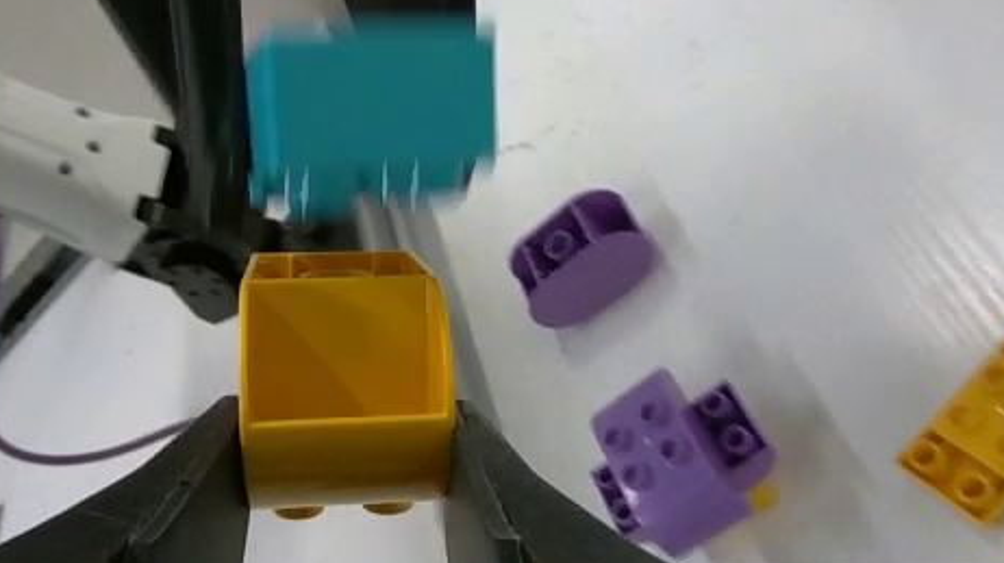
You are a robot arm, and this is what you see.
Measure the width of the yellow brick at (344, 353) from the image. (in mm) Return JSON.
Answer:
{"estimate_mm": 33}
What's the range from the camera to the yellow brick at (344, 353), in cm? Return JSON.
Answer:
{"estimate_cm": 13.5}
